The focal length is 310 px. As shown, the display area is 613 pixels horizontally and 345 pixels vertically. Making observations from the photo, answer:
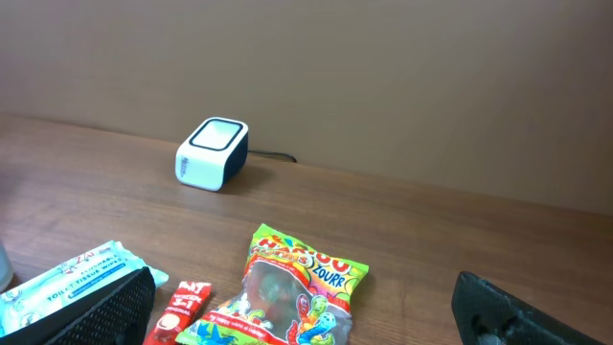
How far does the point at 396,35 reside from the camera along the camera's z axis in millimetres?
518

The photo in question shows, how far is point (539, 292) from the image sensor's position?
371 millimetres

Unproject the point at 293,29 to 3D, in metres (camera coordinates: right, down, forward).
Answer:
(-0.018, -0.250, 0.545)

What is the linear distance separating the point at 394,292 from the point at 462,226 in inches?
8.38

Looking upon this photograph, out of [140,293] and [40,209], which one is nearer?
[140,293]

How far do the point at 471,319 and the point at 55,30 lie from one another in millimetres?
846

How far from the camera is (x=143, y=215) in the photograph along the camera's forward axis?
0.43 meters

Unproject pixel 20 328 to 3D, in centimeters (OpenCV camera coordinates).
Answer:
(-21.2, 11.7, 23.1)

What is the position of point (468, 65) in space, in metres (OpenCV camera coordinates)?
(0.277, -0.177, 0.517)

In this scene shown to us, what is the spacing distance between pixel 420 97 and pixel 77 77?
0.71 metres

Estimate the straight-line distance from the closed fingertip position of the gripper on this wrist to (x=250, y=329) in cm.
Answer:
18.1

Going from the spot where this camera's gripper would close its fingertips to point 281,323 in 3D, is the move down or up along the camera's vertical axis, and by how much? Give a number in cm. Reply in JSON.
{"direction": "down", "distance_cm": 9.2}

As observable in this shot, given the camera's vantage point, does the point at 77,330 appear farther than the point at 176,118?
No

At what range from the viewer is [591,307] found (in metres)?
0.36

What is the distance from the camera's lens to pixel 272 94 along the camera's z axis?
604mm

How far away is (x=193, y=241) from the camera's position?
39.0cm

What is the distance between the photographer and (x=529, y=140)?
0.55 metres

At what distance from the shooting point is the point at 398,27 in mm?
512

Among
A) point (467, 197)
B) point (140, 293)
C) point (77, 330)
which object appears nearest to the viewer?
point (77, 330)

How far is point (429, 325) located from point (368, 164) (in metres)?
0.36

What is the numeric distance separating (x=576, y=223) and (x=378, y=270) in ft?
1.37

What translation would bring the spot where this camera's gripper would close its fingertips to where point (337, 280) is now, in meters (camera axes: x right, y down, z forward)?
(0.035, 0.077, 0.224)

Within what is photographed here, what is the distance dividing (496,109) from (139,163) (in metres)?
0.65

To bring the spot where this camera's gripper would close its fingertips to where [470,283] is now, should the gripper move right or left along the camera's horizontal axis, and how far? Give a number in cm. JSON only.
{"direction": "right", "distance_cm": 4.7}

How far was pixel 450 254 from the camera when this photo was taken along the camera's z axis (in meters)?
0.42

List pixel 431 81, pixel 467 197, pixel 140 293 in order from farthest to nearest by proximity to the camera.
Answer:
1. pixel 467 197
2. pixel 431 81
3. pixel 140 293

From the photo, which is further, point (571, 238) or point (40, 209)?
point (571, 238)
